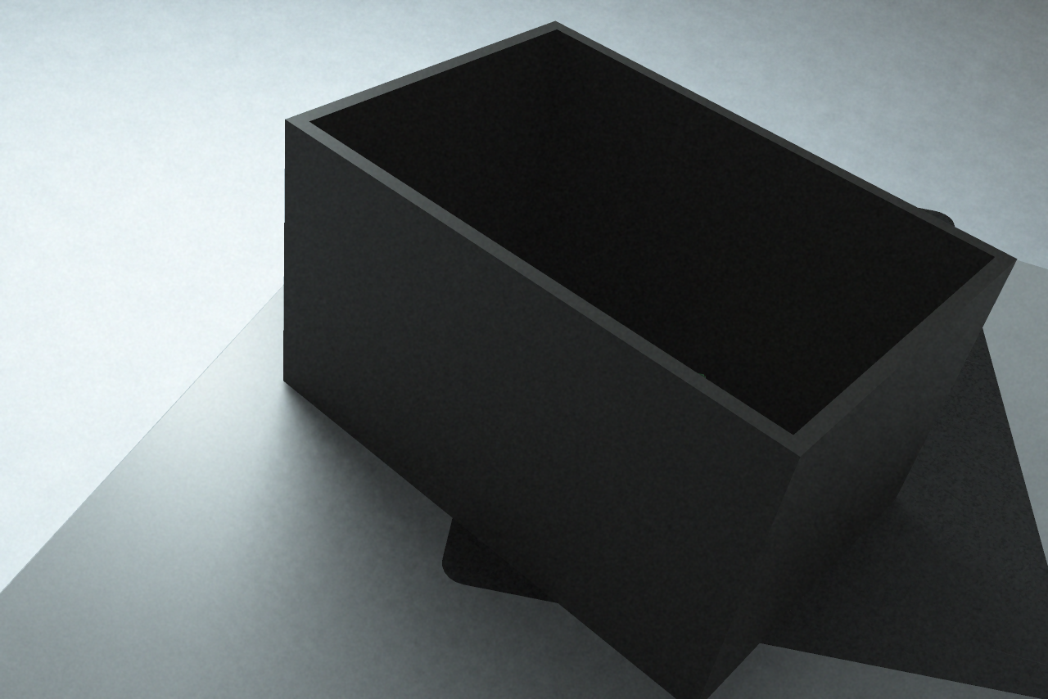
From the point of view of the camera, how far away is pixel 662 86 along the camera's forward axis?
0.834m

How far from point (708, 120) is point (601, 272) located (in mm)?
178

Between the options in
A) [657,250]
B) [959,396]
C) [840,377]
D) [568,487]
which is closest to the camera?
[568,487]

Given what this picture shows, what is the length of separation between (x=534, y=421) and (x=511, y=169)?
12.19 inches

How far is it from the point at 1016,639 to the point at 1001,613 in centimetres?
2.1

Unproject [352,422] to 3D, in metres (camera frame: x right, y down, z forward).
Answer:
(-0.121, 0.052, 0.825)

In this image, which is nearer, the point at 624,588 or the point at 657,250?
the point at 624,588

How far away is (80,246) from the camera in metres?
1.947

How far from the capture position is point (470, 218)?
3.032 ft

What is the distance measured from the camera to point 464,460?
2.460 ft

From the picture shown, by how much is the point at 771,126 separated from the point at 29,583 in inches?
85.91

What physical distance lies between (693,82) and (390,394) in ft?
6.917

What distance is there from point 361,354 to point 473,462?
0.109 metres

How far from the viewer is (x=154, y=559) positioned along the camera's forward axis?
0.729m

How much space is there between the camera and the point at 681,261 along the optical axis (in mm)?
891

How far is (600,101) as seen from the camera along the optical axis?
2.882 feet

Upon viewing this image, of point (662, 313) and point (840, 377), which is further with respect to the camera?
point (662, 313)

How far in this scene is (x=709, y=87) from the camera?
2.714 m

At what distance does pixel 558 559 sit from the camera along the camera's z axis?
2.381ft

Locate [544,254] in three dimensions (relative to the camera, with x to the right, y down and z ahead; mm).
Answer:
(18, -80, 990)

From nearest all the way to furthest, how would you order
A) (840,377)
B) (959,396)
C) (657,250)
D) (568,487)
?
(568,487), (840,377), (657,250), (959,396)

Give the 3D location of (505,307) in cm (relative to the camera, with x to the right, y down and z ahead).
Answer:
(-1.0, -2.4, 65.8)
